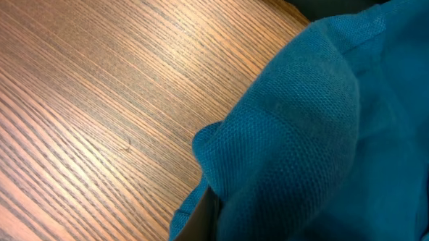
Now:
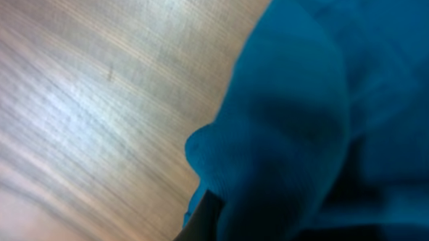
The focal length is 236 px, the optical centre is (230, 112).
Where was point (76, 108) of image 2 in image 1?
[94, 177]
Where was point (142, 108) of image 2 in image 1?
[152, 179]
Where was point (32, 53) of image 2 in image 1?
[64, 129]
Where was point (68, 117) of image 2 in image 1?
[86, 185]
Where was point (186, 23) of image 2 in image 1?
[195, 109]
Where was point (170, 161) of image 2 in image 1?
hidden
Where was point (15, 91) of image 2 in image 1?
[43, 160]
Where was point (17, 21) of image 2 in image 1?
[56, 103]
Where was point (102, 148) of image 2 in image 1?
[112, 214]
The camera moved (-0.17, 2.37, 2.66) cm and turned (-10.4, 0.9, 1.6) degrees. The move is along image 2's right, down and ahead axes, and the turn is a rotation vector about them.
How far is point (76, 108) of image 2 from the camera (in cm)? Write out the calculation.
Same point in image 1: (94, 177)
Lens distortion: small
With the camera's turn undone = (94, 177) rotated by (10.4, -0.9, -1.6) degrees = (95, 137)
Disparity in y = 137 - 108 = 29 px
Pixels from centre = 137 - 112 = 25 px
Depth = (focal length × move down - pixels from centre × move ahead) / disparity = (236 × 2.37 - 25 × 2.66) / 29 = (559.32 - 66.5) / 29 = 492.82 / 29 = 17.0 cm
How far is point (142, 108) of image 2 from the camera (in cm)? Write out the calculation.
Same point in image 1: (152, 179)
Lens distortion: small
With the camera's turn undone = (152, 179) rotated by (10.4, -0.9, -1.6) degrees = (152, 137)
Disparity in y = 137 - 108 = 29 px
Pixels from centre = 137 - 112 = 25 px
Depth = (focal length × move down - pixels from centre × move ahead) / disparity = (236 × 2.37 - 25 × 2.66) / 29 = (559.32 - 66.5) / 29 = 492.82 / 29 = 17.0 cm
